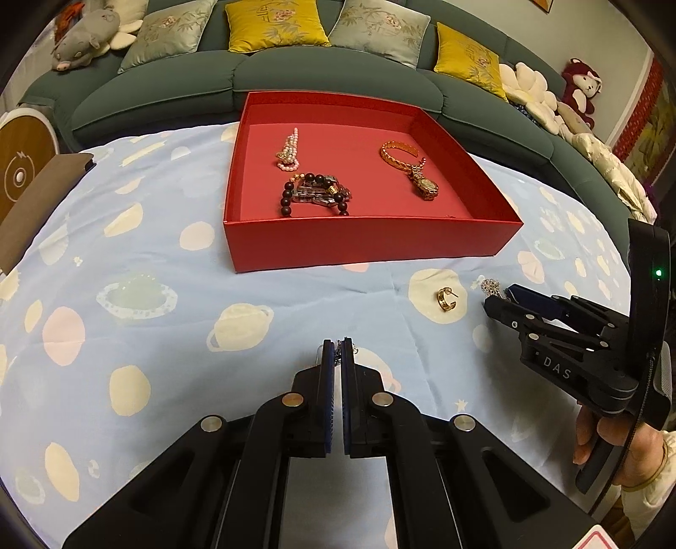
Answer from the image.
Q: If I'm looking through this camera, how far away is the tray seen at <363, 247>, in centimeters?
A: 17.7 centimeters
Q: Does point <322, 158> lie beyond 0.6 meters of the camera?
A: no
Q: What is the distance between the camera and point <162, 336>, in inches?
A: 5.4 inches
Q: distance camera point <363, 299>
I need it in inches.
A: 7.1 inches
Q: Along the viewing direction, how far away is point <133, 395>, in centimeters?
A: 11.3 centimeters
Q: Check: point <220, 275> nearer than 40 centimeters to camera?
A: yes
